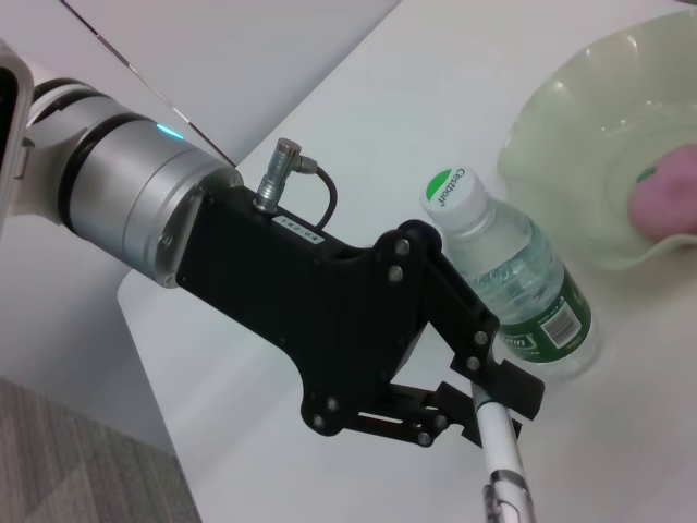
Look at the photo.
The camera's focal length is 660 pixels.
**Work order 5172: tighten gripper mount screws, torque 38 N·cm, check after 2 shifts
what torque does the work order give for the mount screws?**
38 N·cm

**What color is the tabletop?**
The tabletop is white.

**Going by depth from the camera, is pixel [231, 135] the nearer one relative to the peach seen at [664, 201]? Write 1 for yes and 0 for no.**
0

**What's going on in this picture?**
A robot arm with a black gripper holds a white pen-like object over a table, next to a plastic bottle and a wavy-edged bowl with a pink item in it.

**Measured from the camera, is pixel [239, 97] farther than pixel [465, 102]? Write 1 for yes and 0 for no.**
1

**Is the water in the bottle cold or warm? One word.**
Unknown

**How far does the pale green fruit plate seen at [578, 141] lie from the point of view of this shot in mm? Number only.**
527

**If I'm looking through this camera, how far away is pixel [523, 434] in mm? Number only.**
436

